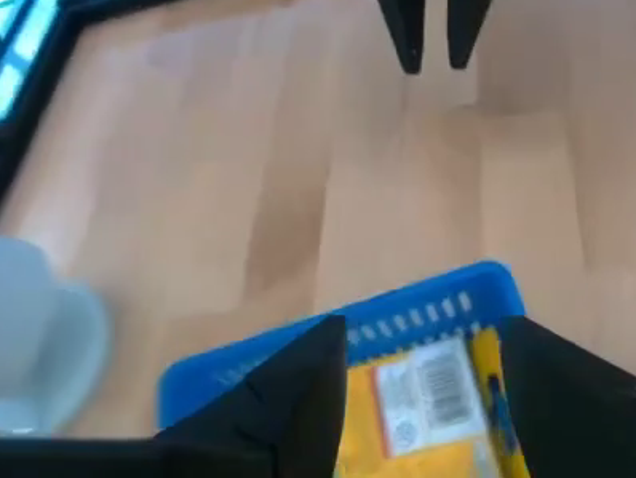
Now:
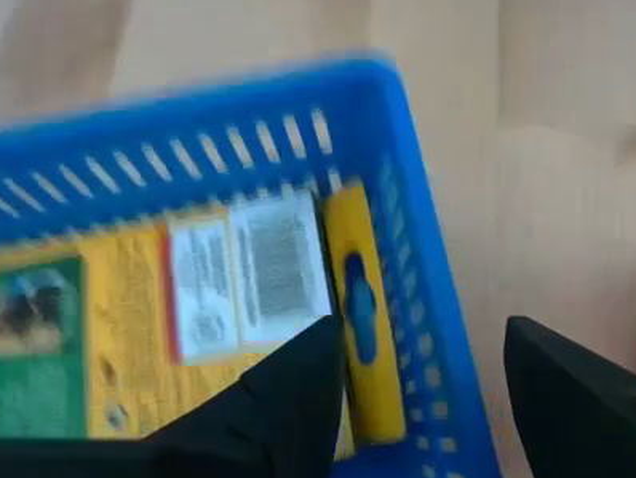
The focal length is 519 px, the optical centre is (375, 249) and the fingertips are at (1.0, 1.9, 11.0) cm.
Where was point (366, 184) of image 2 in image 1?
[495, 330]
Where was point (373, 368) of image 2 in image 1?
[514, 455]
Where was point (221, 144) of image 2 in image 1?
[403, 317]
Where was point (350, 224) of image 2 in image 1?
[489, 356]
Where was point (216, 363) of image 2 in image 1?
[412, 456]
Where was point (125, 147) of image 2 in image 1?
[349, 326]
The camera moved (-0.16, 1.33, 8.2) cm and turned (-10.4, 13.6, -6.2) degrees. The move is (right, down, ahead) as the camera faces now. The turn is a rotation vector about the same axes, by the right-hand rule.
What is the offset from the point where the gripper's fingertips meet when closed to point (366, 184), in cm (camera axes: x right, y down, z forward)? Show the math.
Match in image 1: (495, 330)
Lens distortion: small
Without the rotation = (495, 330) rotated by (10.4, -13.6, 6.2) degrees = (365, 240)
Disparity in y = 240 − 184 = 56 px
Pixels from centre = 240 − 249 = -9 px
Depth = (focal length × move down − pixels from centre × move ahead) ÷ disparity = (519 × 1.33 − (-9) × 8.2) ÷ 56 = (690.27 − (-73.8)) ÷ 56 = 764.07 ÷ 56 = 13.6 cm
Right of the camera = (x − centre x) × depth ÷ focal length = (366 − 375) × 13.6 ÷ 519 = -0.2 cm
Down from the camera = (y − centre y) × depth ÷ focal length = (184 − 249) × 13.6 ÷ 519 = -1.7 cm
Offset = (right, down, depth) − fingertips = (-0.2, -1.7, 13.6) − (1.0, 1.9, 11.0) = (-1.2, -3.6, 2.6) cm
Would the fingertips close on that exact spot? no
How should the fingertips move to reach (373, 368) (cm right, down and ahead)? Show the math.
Match in image 1: (514, 455)
Lens distortion: small, but the parallax is too slight for a reliable depth
Estimated depth ≈ 12.8 cm
Right of the camera = (x − centre x) × depth ÷ focal length = (373 − 375) × 12.8 ÷ 519 = 0.0 cm
Down from the camera = (y − centre y) × depth ÷ focal length = (368 − 249) × 12.8 ÷ 519 = 2.9 cm
Offset = (right, down, depth) − fingertips = (0.0, 2.9, 12.8) − (1.0, 1.9, 11.0) = (-1.0, 1.0, 1.8) cm
Would the fingertips close on that exact spot? maybe
